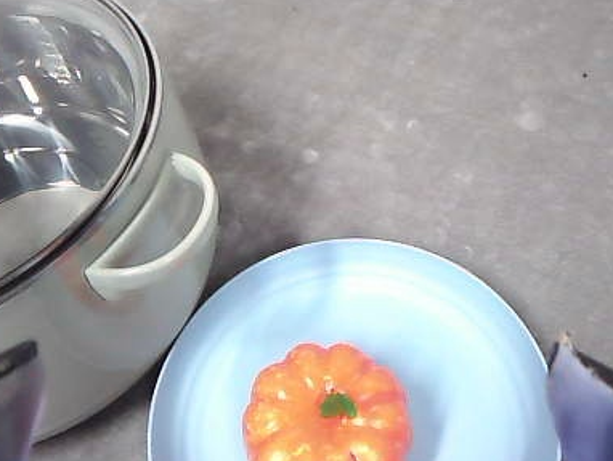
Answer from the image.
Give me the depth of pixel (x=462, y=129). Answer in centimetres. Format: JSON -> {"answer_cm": 47.6}
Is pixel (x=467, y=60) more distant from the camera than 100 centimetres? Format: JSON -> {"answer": false}
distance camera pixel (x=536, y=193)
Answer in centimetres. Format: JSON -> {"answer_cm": 44.1}
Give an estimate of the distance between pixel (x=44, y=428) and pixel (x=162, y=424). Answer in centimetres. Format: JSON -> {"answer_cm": 5.7}
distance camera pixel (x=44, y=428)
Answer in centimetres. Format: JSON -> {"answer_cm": 35.4}
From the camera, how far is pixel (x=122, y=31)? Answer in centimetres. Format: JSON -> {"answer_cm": 36.7}
